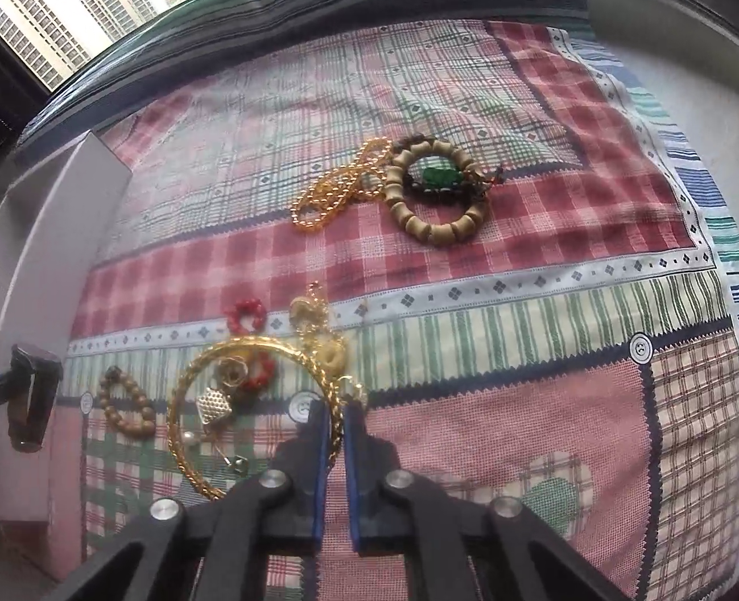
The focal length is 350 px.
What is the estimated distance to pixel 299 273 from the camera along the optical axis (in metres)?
0.268

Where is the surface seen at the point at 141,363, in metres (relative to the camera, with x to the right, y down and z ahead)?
(-0.202, 0.055, 0.261)

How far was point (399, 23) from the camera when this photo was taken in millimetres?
390

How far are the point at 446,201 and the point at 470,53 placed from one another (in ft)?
0.859

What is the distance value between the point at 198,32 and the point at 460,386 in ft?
1.927

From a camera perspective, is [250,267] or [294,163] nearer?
[250,267]

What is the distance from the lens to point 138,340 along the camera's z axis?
270 mm

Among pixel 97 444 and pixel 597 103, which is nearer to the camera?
pixel 97 444

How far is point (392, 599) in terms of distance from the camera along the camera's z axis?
16.1 cm

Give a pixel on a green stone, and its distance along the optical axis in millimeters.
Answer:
[440,176], 272 millimeters

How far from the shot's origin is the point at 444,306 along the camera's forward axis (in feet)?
0.770

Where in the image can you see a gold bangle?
[248,412]

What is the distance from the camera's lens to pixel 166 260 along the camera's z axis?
0.986 ft

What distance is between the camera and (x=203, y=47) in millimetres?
399

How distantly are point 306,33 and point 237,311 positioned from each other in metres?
0.440

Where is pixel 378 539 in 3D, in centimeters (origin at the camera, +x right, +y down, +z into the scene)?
(0.3, 4.9, 6.1)

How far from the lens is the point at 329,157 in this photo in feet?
1.023

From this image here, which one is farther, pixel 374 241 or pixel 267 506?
pixel 374 241

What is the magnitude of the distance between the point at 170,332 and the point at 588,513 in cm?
35.1

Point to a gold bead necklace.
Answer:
(339, 190)
